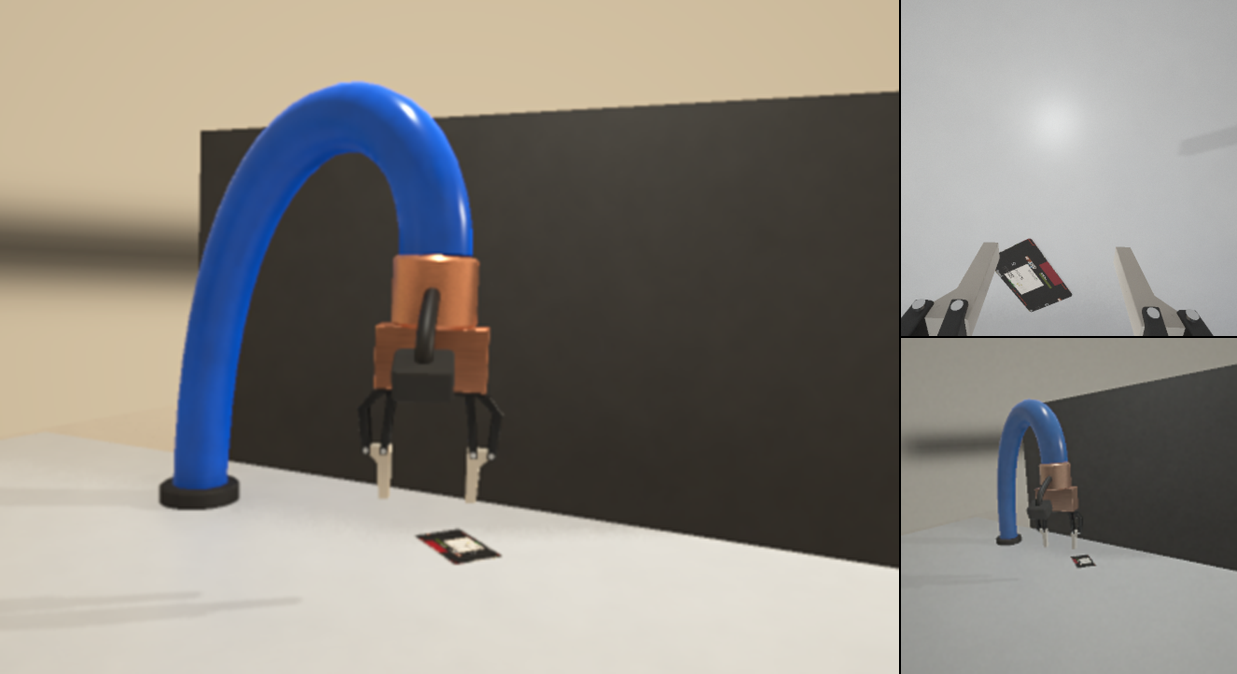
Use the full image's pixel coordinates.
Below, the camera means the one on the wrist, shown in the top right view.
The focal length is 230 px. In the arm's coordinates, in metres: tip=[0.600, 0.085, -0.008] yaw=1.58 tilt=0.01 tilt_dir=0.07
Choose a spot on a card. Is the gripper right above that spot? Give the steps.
Card: pixel (1031, 276)
Going straight down, the gripper lands at: (1058, 191)
Error right in the image ≈ -0.026 m
Error up in the image ≈ -0.098 m
Image right, in the arm's axes = (cos(yaw), sin(yaw)) = (cos(1.58), sin(1.58)) = (-0.009, 1.000)
Image up, in the arm's axes = (-sin(yaw), cos(yaw)) = (-1.000, -0.009)
Move = error right · image right + error up · image up = -0.026 · (-0.009, 1.000) + (-0.098) · (-1.000, -0.009) = (0.098, -0.025) m
New position = tip + move = (0.600, 0.085) + (0.098, -0.025) = (0.698, 0.060) m
Length of the move = √(0.098² + (-0.025)²) = 0.101 m
Lined up (within 0.02 m)? 0.101 ≥ 0.02, so no
